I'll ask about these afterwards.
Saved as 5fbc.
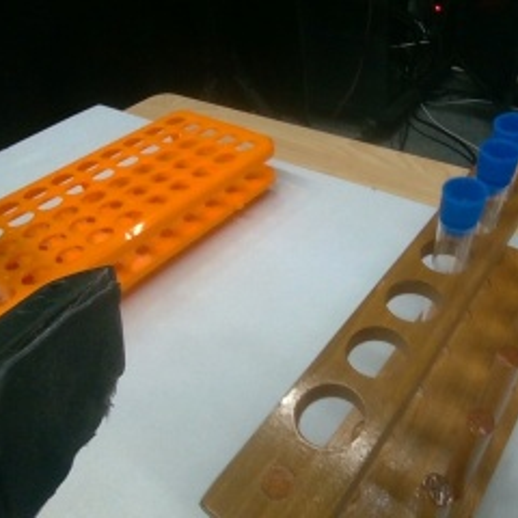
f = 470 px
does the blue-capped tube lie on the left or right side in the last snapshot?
right
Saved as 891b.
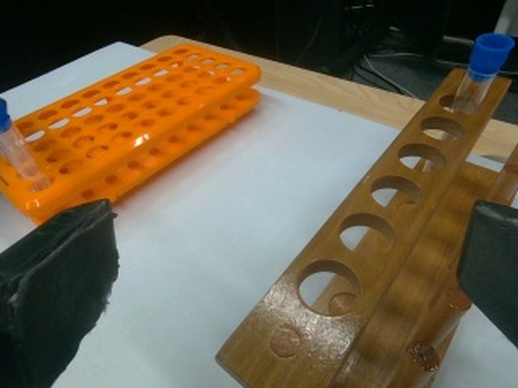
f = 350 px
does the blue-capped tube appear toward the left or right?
right
